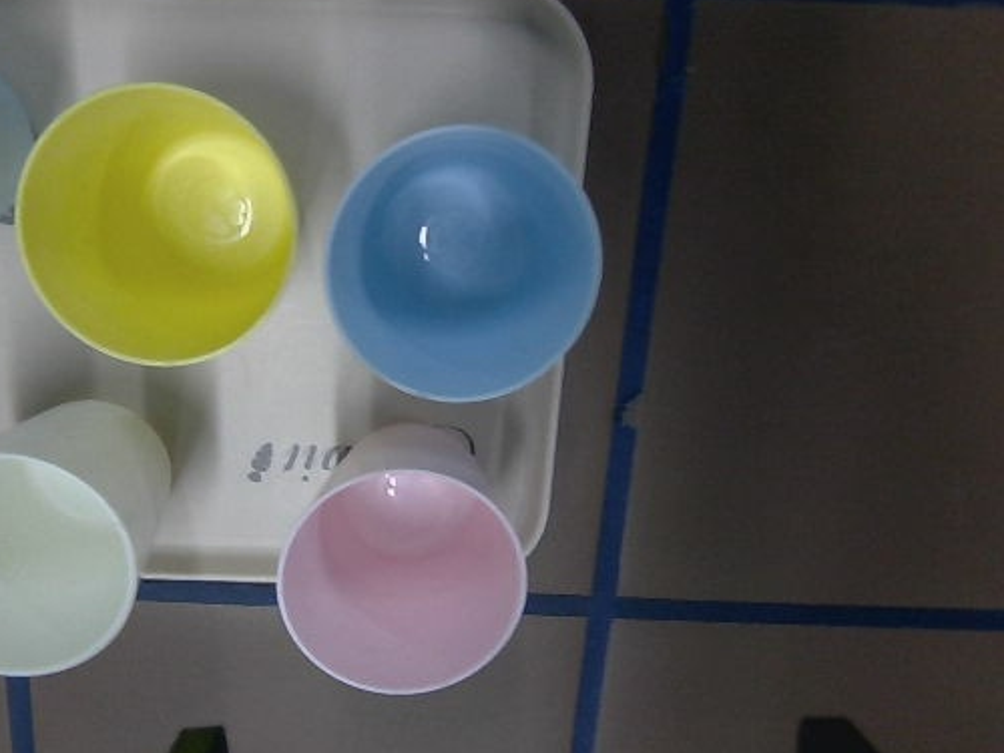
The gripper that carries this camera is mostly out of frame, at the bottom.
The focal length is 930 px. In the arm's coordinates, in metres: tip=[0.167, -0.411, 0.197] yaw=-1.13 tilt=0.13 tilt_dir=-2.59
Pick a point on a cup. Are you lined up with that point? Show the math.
Cup: pixel (17, 543)
Where the gripper would land: (469, 472)
Offset right in the image: about -0.163 m
Offset up in the image: about -0.031 m
Image right, in the arm's axes = (cos(yaw), sin(yaw)) = (cos(-1.13), sin(-1.13)) = (0.427, -0.904)
Image up, in the arm's axes = (-sin(yaw), cos(yaw)) = (0.904, 0.427)
Move = offset right * image right + offset up * image up = -0.163 * (0.427, -0.904) + (-0.031) * (0.904, 0.427) = (-0.098, 0.134) m
Target = tip + move = (0.167, -0.411) + (-0.098, 0.134) = (0.069, -0.277) m
Length of the move = sqrt((-0.098)^2 + 0.134^2) = 0.166 m
Lined up (within 0.02 m)? 0.166 >= 0.02, so no
